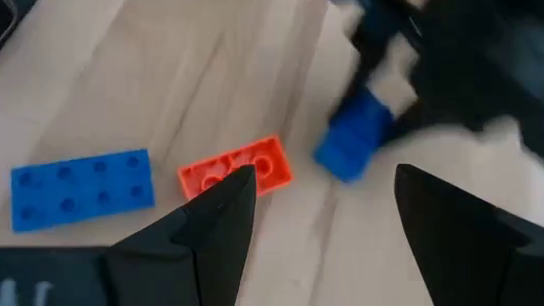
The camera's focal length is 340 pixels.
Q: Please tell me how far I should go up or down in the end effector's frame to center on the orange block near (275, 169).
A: down: 1.9 in
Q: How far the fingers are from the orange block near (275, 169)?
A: approximately 4.1 in
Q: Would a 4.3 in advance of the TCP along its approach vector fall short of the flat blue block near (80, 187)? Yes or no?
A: no
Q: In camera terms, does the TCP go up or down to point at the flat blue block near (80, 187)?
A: down
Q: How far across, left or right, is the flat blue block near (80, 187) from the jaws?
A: left: 4.7 in
